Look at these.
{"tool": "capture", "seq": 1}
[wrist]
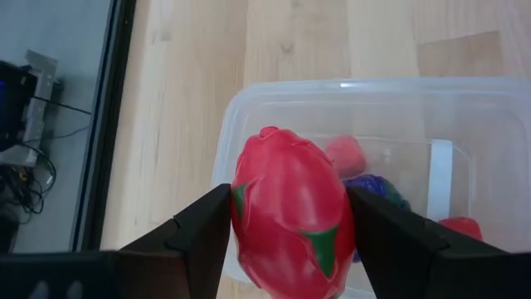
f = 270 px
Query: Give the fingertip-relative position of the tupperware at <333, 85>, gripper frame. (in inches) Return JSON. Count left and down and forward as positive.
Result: {"left_in": -1.3, "down_in": -1.4, "forward_in": 3.3}
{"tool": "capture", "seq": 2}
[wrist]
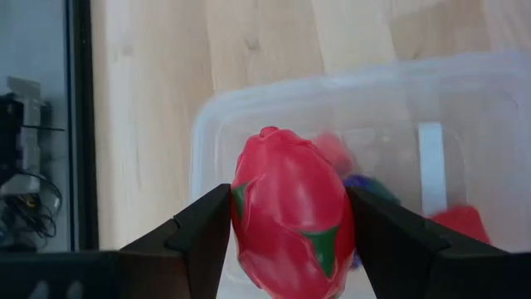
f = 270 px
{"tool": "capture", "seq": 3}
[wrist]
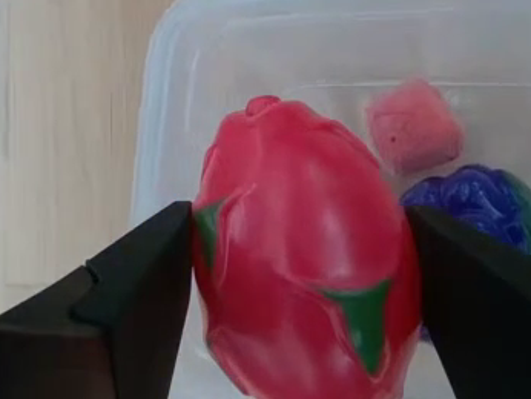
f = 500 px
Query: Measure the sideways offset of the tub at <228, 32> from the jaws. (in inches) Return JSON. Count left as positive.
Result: {"left_in": 0.9}
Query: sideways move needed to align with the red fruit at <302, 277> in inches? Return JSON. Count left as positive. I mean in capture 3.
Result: {"left_in": 0.1}
